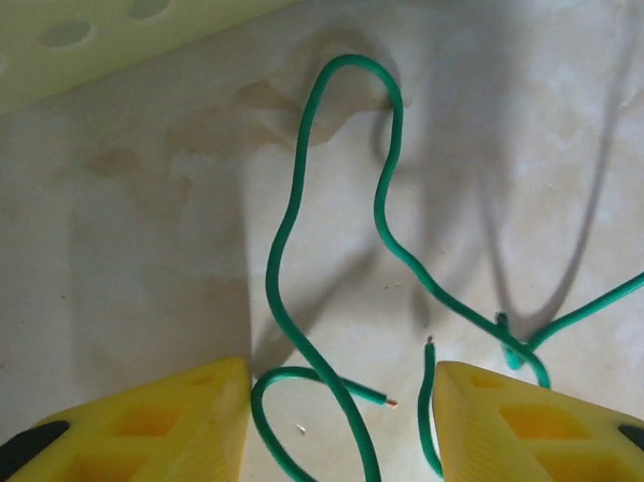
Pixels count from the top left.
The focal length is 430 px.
The left/right displacement of the pale yellow perforated basket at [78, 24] relative to the tool tip is 4.4 cm left.
The fingertips would draw level with the pale yellow perforated basket after a forward move of 0.7 cm.
According to the wrist camera, the pale yellow perforated basket sits relative to the claw's center line at 7.2 cm up.
